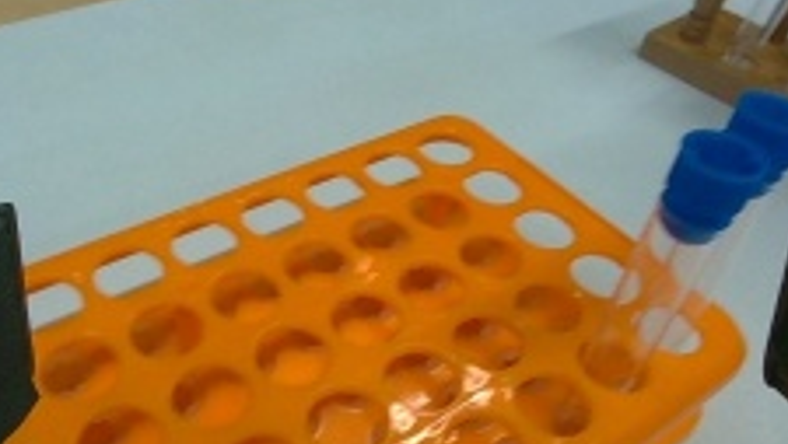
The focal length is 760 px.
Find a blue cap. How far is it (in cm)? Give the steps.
Position in the image: (719, 166)
Endpoints: (688, 244), (734, 138)
Size in pixels = √((734 - 688)² + (244 - 138)²) = 116 px
Physical size ≈ 2.3 cm
Distance from the camera = focal length · physical size / size in pixels = 760 · 2.3 / 116 = 15.1 cm
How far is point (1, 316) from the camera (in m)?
0.08
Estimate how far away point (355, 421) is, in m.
0.18
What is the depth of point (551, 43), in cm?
41.3
